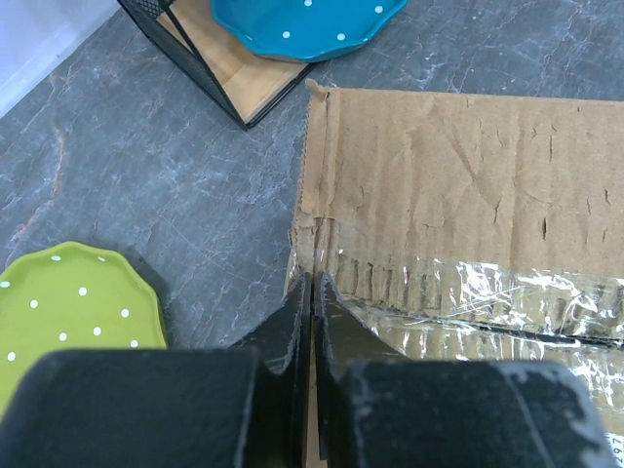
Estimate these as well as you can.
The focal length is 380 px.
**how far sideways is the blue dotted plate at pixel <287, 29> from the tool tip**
Left by 2.6 cm.

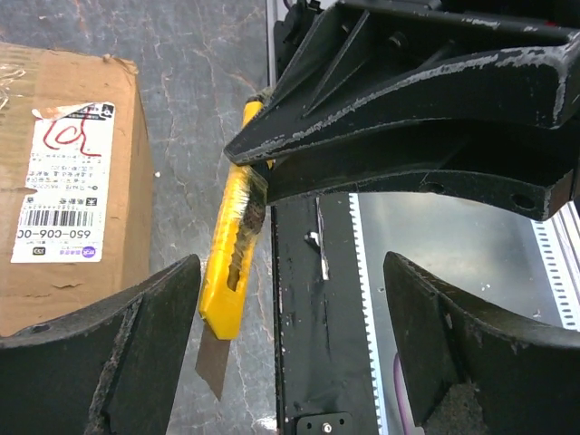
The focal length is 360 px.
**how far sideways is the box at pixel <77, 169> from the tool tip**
Left by 15.4 cm.

